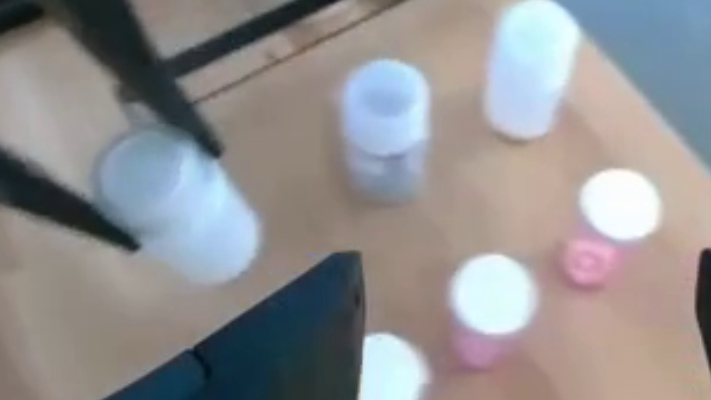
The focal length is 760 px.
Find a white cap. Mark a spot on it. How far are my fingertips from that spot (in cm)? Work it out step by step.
Where the fingertips would meet: pixel (543, 281), depth ≈ 10.9 cm
White cap: pixel (494, 293), depth ≈ 24.2 cm
Ahead = object depth − fingertip depth = 24.2 − 10.9 = 13.3 cm
Right of the fingertips ≈ -0.3 cm
Down from the fingertips ≈ 2.6 cm
Straight-line distance = √(ahead² + right² + down²) = √(13.3² + (-0.3)² + 2.6²) = 13.6 cm
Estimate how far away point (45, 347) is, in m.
0.426
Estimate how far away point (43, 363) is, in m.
0.421
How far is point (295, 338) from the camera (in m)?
0.077
